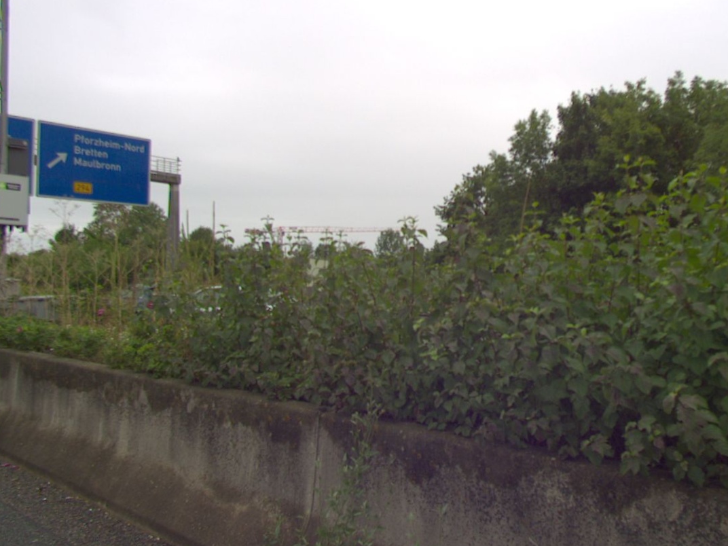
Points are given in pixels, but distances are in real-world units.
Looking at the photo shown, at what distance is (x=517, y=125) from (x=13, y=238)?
3253 centimetres

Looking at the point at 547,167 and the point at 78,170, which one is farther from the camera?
the point at 78,170

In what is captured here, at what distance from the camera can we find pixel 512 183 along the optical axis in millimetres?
36397

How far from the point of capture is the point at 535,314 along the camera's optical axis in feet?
8.63

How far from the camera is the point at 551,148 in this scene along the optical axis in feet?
118

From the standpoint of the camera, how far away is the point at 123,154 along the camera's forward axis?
43.5 meters

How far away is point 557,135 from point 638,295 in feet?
130

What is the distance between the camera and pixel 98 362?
559 cm

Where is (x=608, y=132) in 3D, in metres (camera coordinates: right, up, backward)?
(12.82, 7.17, -34.46)

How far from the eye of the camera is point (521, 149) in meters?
36.2

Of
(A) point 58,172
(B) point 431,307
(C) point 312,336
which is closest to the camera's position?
(B) point 431,307

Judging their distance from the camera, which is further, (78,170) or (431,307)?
(78,170)

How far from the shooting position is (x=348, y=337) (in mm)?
4029

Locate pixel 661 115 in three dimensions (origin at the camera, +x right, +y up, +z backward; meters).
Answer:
(14.39, 7.41, -31.60)

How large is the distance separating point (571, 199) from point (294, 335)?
106ft

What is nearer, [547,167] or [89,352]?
[89,352]

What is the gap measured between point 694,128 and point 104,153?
33.4 m

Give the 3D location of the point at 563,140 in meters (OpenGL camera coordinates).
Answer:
(10.99, 7.01, -36.16)

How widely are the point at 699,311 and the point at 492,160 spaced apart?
36872 mm

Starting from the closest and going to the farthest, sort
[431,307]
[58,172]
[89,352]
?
[431,307], [89,352], [58,172]

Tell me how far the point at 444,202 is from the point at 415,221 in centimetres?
4144

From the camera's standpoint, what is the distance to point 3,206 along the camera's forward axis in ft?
31.6

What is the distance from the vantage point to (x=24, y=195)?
983 cm
